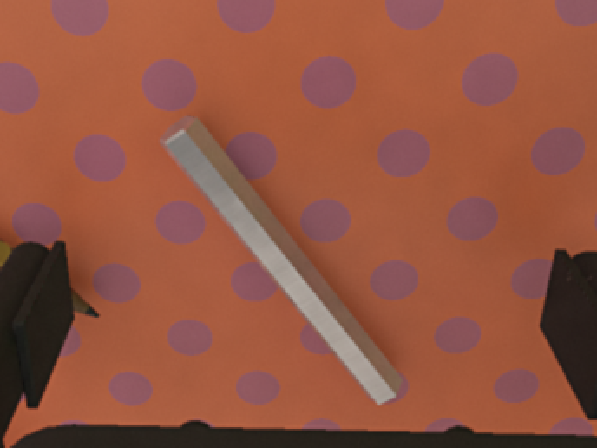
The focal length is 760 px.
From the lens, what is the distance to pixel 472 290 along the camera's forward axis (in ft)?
0.584

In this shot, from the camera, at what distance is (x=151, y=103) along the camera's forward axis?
5.99 inches

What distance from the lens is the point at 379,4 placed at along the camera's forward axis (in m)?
0.144

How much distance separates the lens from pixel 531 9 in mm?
145

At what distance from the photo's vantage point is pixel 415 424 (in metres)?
0.199

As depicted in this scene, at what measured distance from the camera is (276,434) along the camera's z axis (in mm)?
94

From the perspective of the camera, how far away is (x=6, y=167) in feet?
0.519

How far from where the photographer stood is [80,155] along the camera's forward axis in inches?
6.20

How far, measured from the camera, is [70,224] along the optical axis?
166mm
